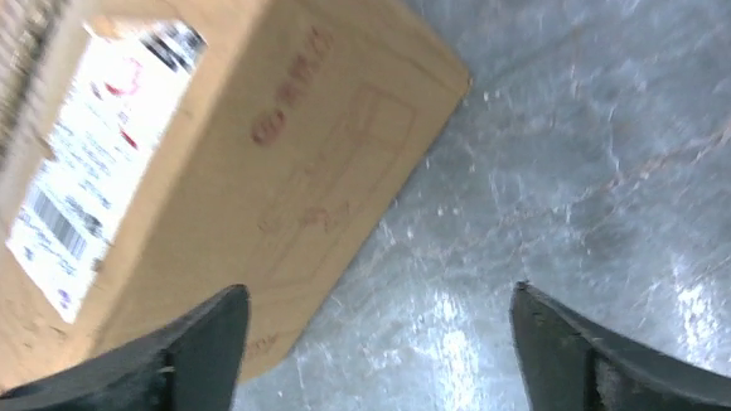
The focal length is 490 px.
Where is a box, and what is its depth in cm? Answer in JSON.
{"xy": [277, 95], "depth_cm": 17.8}
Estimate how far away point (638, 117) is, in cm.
26.9
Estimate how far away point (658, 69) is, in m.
0.264
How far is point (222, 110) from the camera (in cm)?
16.4
